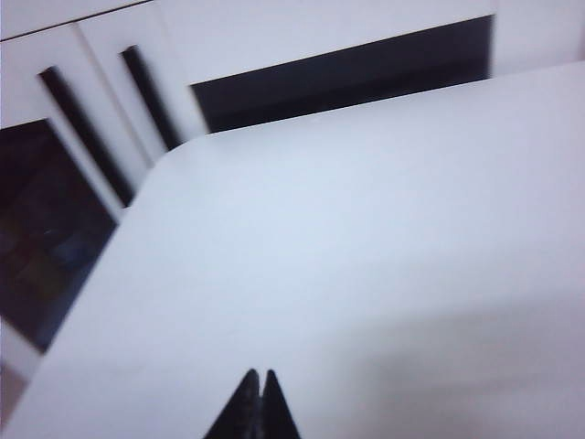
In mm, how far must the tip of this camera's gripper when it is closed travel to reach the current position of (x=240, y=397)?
12

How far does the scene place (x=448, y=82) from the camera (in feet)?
1.17

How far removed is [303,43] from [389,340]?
0.829 feet

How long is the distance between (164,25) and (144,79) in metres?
0.05

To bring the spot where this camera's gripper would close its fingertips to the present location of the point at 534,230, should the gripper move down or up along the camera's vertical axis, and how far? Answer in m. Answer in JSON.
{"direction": "up", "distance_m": 0.031}

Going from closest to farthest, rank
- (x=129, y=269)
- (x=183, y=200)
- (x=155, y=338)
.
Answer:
(x=155, y=338) → (x=129, y=269) → (x=183, y=200)

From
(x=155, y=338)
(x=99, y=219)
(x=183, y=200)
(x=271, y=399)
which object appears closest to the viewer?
(x=271, y=399)

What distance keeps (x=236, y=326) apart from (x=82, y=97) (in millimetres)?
284

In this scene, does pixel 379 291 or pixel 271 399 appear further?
pixel 379 291

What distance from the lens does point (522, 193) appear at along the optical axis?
0.23 meters

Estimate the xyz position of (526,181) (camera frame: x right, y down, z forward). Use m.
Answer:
(0.128, -0.021, 0.234)

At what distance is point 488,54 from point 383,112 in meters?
0.10

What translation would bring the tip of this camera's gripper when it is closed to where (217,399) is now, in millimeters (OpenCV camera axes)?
(-25, 39, 80)

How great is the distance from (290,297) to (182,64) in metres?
0.24

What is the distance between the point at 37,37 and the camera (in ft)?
1.11

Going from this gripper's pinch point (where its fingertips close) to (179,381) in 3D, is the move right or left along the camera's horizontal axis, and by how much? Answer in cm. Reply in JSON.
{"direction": "left", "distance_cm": 4.4}

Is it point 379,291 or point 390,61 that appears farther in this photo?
point 390,61

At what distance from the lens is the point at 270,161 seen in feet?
1.02

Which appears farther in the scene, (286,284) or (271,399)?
(286,284)

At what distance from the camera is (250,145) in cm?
33.7

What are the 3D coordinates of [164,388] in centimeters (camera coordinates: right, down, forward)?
(-6.0, 7.6, 18.6)

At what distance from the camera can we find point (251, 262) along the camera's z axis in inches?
9.23

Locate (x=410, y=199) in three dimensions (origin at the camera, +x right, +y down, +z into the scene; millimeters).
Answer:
(66, -11, 245)

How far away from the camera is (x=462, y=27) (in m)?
0.33

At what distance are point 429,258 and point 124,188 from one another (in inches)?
13.18

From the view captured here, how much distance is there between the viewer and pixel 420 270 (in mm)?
203

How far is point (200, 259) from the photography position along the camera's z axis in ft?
0.81
